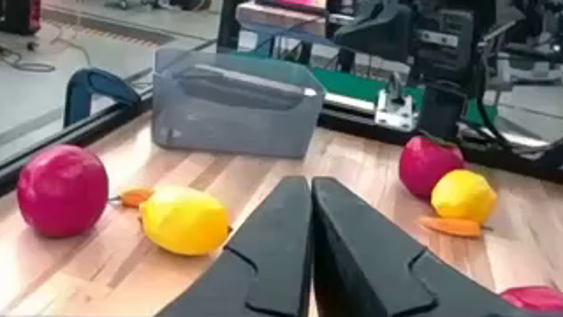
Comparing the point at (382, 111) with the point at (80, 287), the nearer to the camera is the point at (80, 287).
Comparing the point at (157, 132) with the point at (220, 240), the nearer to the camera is the point at (220, 240).
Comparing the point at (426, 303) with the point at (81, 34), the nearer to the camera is the point at (426, 303).
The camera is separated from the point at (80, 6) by 4902 mm.
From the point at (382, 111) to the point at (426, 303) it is 770 mm.
